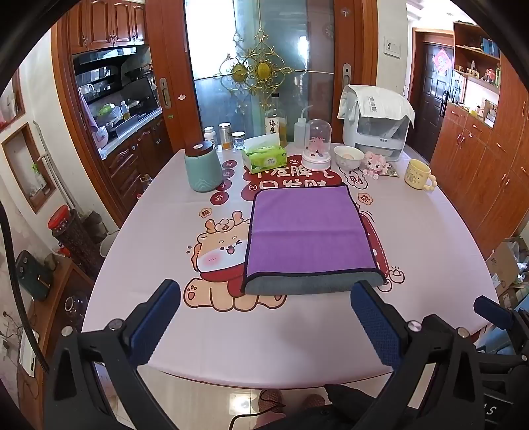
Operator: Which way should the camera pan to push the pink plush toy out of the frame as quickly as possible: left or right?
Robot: Left.
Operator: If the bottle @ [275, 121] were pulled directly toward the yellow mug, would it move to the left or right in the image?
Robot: Right.
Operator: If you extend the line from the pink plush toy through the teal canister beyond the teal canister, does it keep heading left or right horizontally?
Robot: Left.
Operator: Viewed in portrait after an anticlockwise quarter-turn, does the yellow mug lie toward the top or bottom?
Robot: Top.
